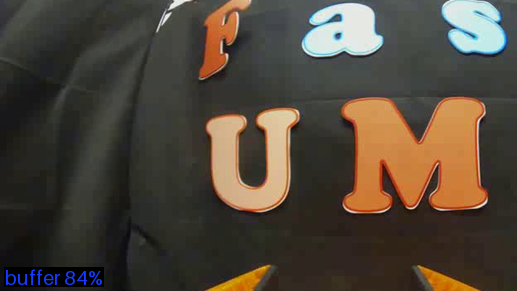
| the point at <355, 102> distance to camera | 25 inches. |
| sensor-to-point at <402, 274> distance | 22 inches. |
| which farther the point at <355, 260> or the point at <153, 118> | The point at <153, 118>. |
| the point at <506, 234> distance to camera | 17 inches. |
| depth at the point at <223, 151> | 31 inches. |
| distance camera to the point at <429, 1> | 23 inches. |
